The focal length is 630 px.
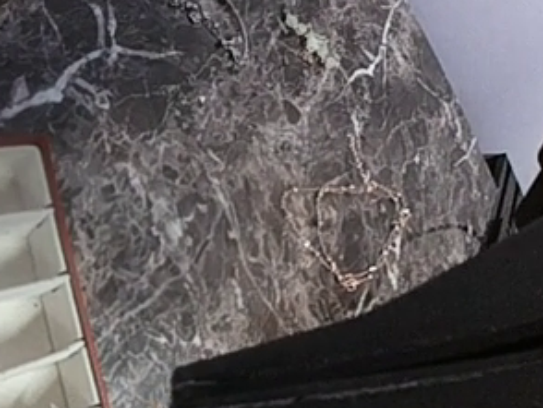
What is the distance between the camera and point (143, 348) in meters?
0.263

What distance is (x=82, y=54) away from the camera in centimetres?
27.3

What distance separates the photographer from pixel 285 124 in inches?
15.07

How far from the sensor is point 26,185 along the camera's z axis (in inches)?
8.37

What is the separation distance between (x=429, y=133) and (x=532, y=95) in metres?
0.217

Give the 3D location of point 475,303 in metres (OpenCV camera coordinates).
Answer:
(0.031, 0.015, 0.093)

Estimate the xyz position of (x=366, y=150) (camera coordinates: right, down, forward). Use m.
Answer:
(0.069, -0.038, 0.454)

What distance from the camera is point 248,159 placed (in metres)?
0.347

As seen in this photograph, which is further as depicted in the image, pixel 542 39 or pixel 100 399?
pixel 542 39

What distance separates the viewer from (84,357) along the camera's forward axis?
214 mm

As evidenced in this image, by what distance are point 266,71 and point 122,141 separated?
0.133 metres

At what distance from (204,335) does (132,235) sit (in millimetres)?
60

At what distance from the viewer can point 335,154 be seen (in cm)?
42.1

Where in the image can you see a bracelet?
(213, 19)

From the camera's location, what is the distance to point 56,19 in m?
0.265

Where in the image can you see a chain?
(344, 233)

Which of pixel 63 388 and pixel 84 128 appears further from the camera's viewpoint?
pixel 84 128

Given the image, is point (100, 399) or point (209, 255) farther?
point (209, 255)

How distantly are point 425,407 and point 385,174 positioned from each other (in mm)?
392
